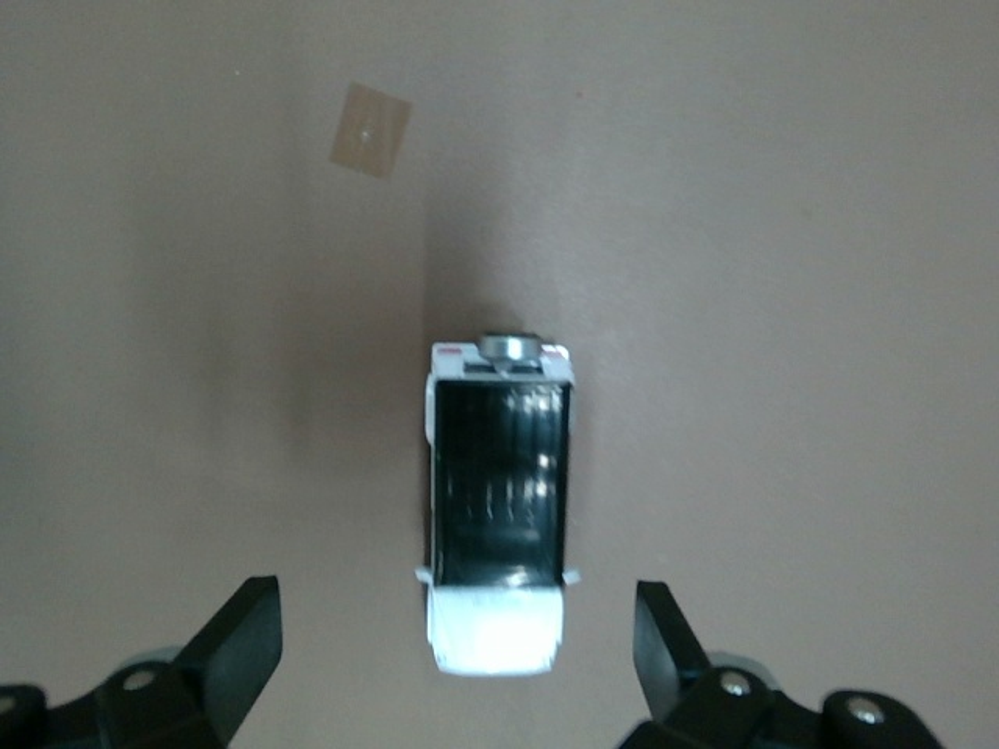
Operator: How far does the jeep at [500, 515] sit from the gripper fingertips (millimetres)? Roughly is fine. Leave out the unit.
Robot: 34
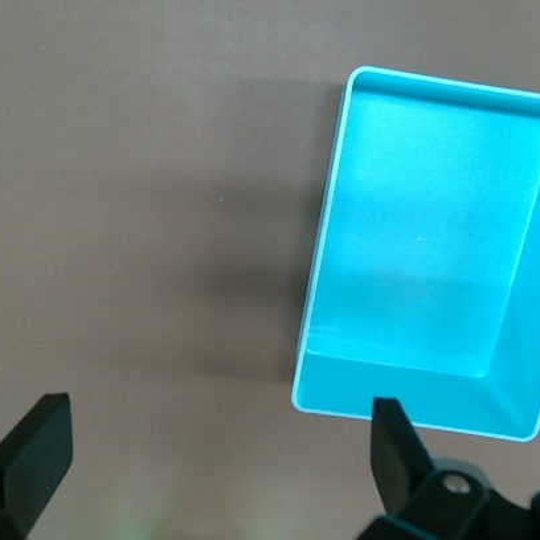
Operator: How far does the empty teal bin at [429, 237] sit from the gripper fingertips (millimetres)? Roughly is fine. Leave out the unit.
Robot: 429
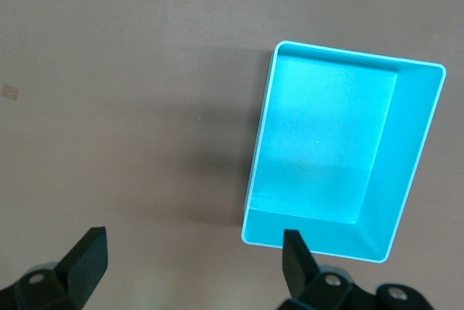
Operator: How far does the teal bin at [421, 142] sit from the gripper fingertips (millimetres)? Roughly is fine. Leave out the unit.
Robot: 411
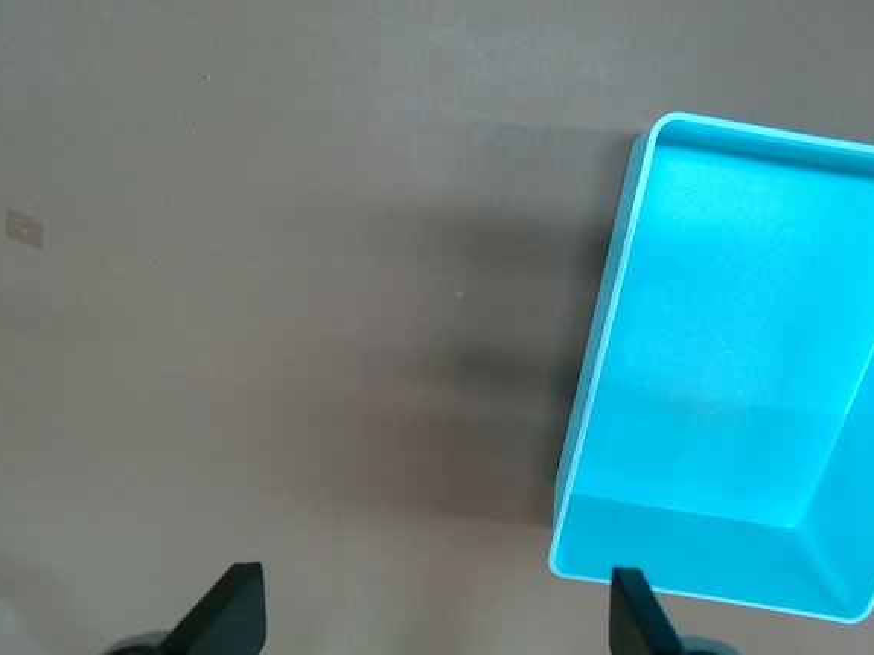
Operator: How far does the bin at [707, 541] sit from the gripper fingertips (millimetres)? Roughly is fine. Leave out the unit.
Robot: 388
